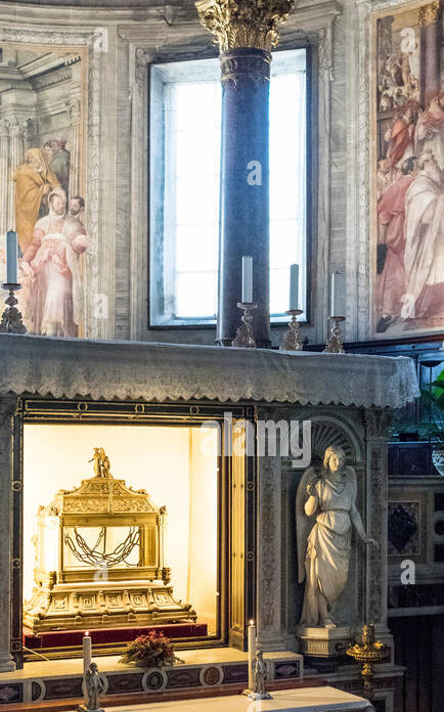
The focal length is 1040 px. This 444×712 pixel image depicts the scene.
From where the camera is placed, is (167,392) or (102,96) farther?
(102,96)

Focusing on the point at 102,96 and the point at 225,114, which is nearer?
the point at 225,114

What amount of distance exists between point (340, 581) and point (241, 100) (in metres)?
5.33

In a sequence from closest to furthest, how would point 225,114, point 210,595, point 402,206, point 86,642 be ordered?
point 86,642, point 210,595, point 225,114, point 402,206

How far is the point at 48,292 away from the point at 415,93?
522 centimetres

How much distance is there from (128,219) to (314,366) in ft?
21.8

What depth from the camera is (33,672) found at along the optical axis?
6866 mm

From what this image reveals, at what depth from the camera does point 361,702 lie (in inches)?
272

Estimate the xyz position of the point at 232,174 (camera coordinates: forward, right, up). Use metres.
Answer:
(11.02, 0.12, 1.84)

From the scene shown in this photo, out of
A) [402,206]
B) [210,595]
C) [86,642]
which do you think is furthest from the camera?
[402,206]

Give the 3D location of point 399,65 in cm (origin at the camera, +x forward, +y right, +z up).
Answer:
(1333, 219, 353)

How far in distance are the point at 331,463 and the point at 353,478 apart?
0.28 metres

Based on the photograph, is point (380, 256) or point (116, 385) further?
point (380, 256)

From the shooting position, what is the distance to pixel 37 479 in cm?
803

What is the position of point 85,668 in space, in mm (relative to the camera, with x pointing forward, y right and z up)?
(6477, -872, -1981)

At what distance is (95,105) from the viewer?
14.1 m

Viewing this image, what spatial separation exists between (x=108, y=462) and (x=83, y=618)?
3.97 ft

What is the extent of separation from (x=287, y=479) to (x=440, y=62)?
6876 millimetres

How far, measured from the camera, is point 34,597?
764 centimetres

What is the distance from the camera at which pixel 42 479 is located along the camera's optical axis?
805cm

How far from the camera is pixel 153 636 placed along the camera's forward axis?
7.23 meters

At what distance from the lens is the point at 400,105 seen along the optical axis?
1326 cm

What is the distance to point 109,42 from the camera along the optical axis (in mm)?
14246
